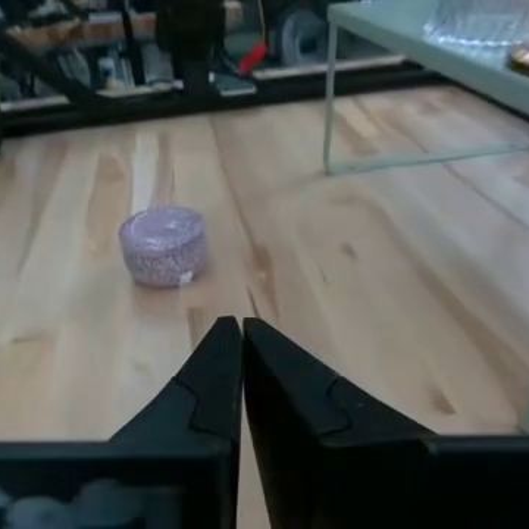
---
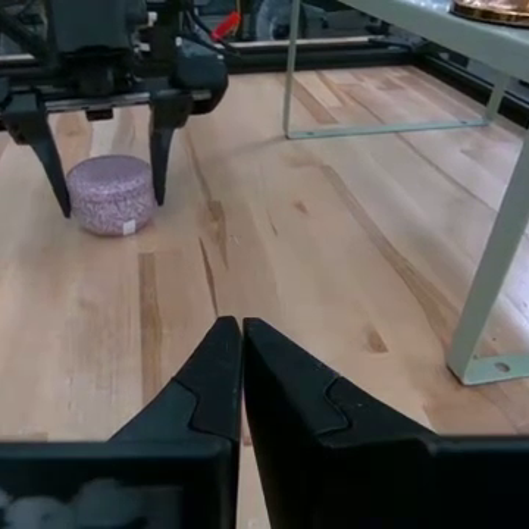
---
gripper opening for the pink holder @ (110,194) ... 0.058m.
